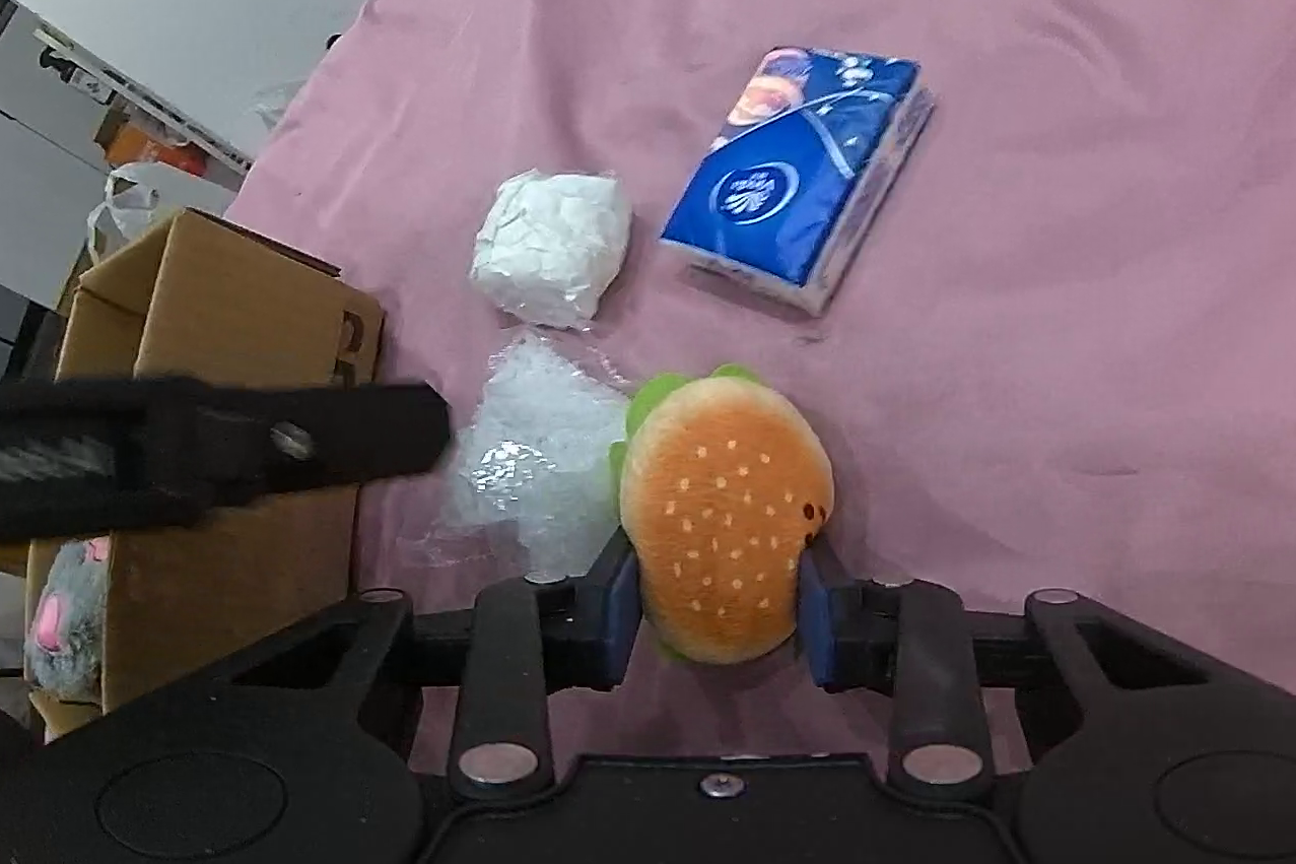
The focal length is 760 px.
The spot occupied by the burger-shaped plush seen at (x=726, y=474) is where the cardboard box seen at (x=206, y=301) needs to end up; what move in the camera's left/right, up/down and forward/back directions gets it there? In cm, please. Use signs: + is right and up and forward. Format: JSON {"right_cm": 16.5, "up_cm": -3.9, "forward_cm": -7.2}
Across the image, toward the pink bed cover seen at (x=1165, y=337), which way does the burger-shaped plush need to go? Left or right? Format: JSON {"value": "right"}
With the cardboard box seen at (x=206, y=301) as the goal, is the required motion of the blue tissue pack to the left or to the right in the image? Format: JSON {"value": "left"}
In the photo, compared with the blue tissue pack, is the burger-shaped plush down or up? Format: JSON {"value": "down"}
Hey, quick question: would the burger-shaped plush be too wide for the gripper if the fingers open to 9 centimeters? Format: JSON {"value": false}
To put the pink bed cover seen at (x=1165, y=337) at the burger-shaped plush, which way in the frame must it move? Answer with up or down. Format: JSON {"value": "down"}
